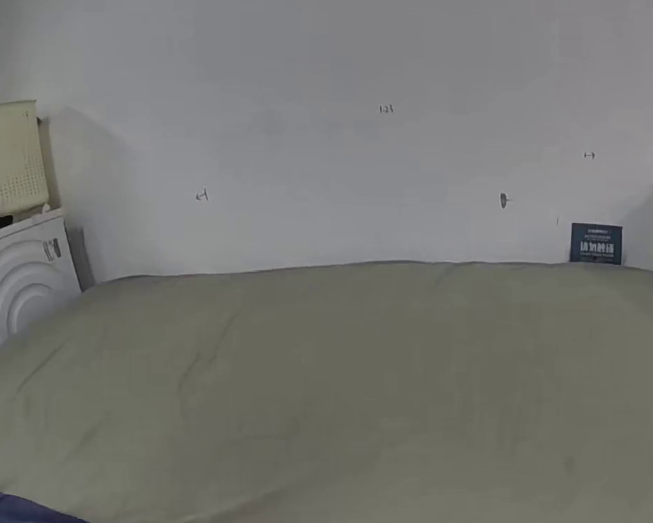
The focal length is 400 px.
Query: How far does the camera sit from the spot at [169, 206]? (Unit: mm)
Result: 1409 mm
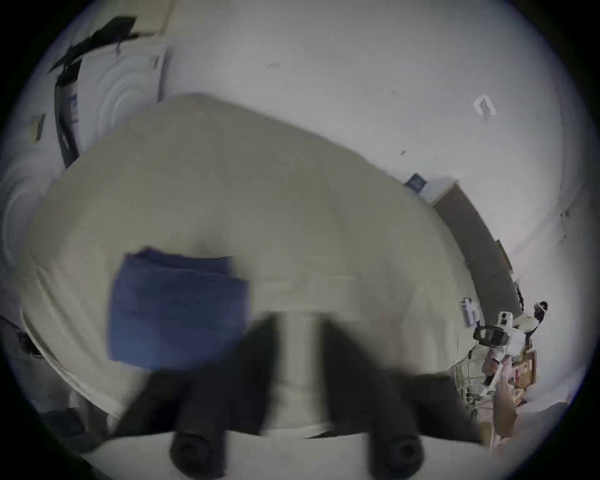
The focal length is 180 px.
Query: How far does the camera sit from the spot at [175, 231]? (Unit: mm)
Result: 266 mm
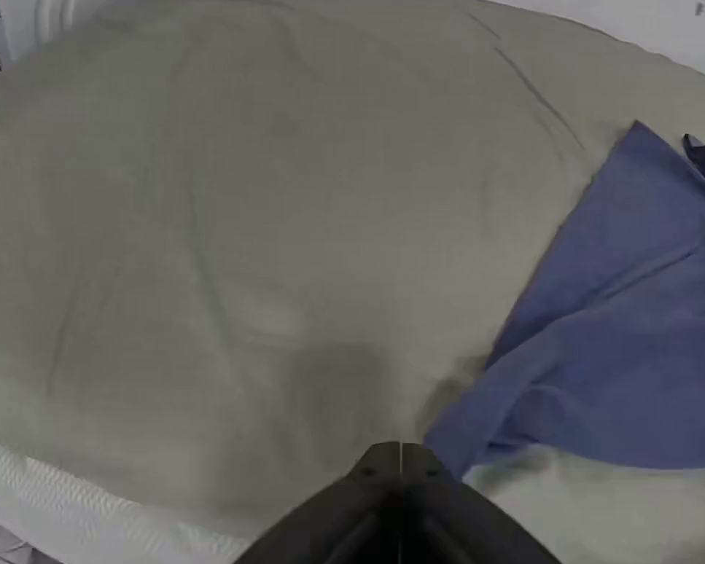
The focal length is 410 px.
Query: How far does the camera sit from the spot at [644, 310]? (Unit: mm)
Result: 221 mm
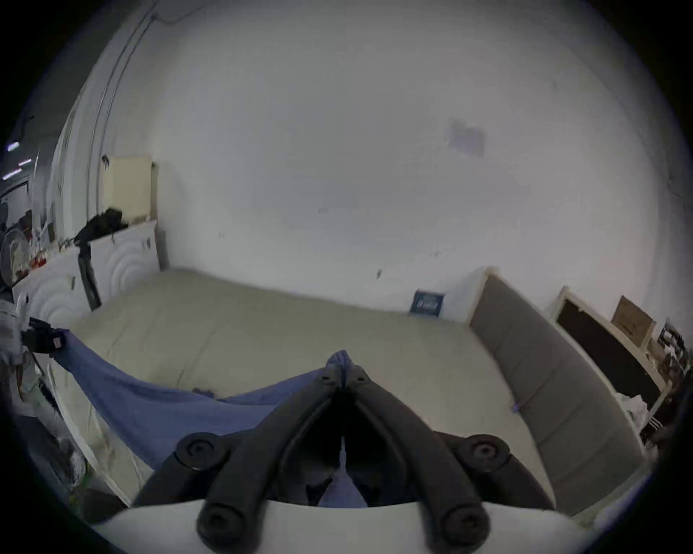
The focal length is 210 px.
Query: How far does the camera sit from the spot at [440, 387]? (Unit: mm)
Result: 628 mm
